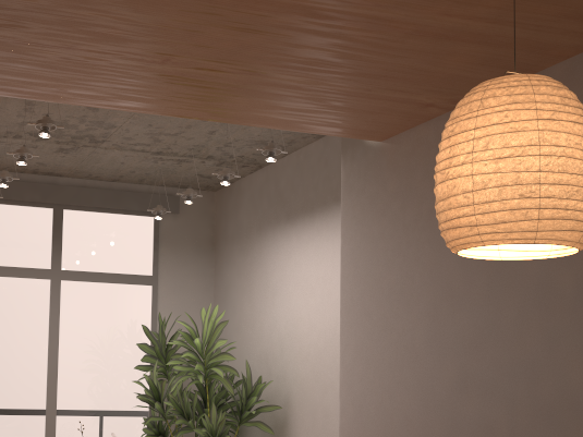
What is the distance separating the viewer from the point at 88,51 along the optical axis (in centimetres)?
405

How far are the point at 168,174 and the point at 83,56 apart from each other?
5.02m

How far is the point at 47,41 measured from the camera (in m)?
3.93

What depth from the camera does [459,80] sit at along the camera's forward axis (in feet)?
14.7

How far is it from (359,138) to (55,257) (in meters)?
4.48

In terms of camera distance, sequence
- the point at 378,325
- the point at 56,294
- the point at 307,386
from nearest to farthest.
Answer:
the point at 378,325, the point at 307,386, the point at 56,294

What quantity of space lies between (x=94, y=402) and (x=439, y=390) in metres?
5.00

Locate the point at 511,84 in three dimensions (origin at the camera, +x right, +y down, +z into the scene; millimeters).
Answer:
(539, -327, 2498)

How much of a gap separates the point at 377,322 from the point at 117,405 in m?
4.43

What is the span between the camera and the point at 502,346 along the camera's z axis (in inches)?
173

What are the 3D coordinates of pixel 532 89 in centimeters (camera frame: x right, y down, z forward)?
(58, -31, 247)

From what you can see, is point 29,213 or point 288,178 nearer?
point 288,178

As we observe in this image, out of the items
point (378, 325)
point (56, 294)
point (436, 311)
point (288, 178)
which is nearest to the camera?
point (436, 311)

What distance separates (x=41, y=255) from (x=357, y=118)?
15.8 ft

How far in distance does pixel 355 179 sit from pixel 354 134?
1.45ft

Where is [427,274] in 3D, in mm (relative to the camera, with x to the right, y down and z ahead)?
(686, 287, 4992)

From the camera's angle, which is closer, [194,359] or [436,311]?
[436,311]

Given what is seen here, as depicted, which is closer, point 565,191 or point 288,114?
point 565,191

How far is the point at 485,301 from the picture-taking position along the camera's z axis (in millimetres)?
4546

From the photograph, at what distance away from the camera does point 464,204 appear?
2446 millimetres

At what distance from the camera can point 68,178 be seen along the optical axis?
9.22m

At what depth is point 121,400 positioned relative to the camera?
909 centimetres

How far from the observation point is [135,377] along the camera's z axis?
9.19 metres
